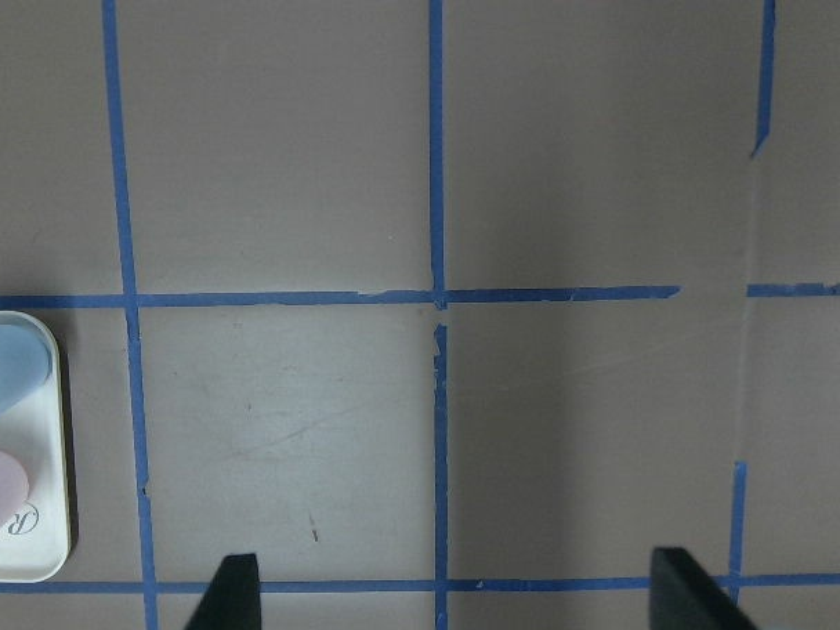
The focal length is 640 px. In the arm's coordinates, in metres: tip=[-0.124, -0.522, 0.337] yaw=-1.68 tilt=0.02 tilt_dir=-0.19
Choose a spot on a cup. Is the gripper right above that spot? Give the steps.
Cup: at (3, 359)
Going straight down, the gripper lands at: (420, 366)
Gap right in the picture ≈ -0.289 m
Gap up in the picture ≈ 0.019 m
Picture right, in the arm's axes = (cos(yaw), sin(yaw)) = (cos(-1.68), sin(-1.68)) = (-0.109, -0.994)
Picture up, in the arm's axes = (-sin(yaw), cos(yaw)) = (0.994, -0.109)
Move = gap right × picture right + gap up × picture up = -0.289 × (-0.109, -0.994) + 0.019 × (0.994, -0.109) = (0.050, 0.285) m
New position = tip + move = (-0.124, -0.522) + (0.050, 0.285) = (-0.074, -0.237) m
Length of the move = √(0.050² + 0.285²) = 0.289 m
Lined up (within 0.02 m)? 0.289 ≥ 0.02, so no
